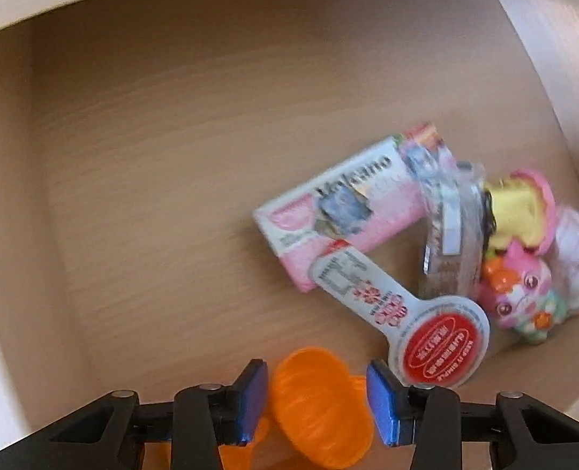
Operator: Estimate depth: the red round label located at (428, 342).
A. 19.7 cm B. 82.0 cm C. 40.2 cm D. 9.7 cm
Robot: A
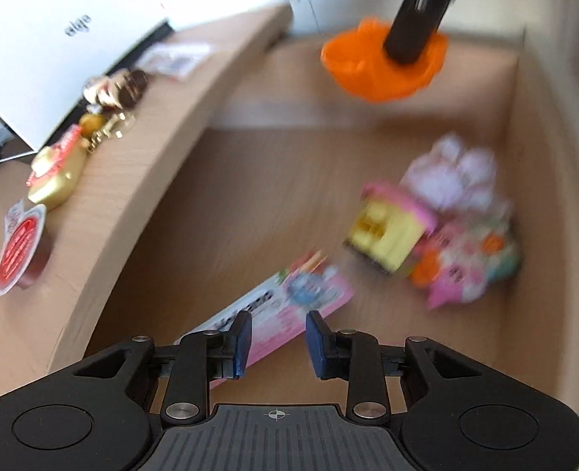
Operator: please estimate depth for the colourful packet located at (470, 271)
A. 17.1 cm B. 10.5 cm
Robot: A
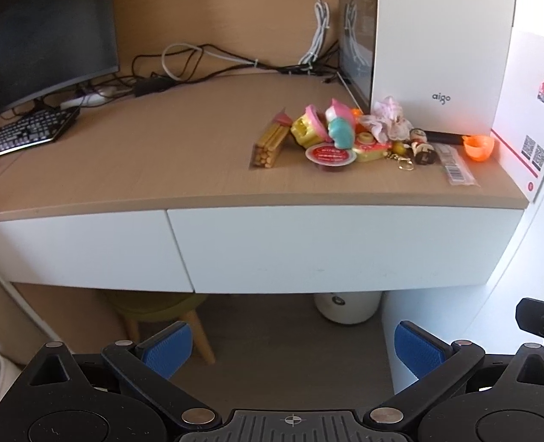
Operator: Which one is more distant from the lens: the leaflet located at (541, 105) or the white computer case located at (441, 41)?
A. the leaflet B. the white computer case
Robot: B
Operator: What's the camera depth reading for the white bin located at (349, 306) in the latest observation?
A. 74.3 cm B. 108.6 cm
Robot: B
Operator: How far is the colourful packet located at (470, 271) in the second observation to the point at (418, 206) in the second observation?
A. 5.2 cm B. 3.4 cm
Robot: A
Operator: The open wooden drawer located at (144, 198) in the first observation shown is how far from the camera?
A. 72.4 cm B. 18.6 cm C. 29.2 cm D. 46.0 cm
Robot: B
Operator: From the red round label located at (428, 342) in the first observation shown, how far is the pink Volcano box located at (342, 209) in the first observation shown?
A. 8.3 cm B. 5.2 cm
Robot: A
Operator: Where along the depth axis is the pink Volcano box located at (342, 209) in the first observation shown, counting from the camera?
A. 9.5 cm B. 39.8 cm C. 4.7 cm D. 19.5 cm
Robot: D
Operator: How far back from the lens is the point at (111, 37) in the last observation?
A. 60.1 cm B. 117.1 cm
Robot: A
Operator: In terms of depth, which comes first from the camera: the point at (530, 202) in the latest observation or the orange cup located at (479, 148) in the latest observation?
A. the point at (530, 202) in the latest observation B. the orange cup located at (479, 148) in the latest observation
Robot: A
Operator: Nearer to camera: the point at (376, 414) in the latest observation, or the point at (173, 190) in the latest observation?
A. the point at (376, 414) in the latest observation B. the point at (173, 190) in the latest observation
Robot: A
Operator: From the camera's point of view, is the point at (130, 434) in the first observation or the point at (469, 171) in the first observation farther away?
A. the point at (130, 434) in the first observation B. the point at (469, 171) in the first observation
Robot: B
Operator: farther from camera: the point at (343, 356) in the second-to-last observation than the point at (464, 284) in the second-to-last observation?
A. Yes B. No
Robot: B
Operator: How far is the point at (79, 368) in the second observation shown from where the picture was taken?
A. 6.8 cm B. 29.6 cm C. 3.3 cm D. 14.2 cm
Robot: A
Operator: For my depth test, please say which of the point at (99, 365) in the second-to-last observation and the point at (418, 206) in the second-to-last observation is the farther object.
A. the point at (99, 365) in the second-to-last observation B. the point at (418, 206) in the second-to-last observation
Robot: B
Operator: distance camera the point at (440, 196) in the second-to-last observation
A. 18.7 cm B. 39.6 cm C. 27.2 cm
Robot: A
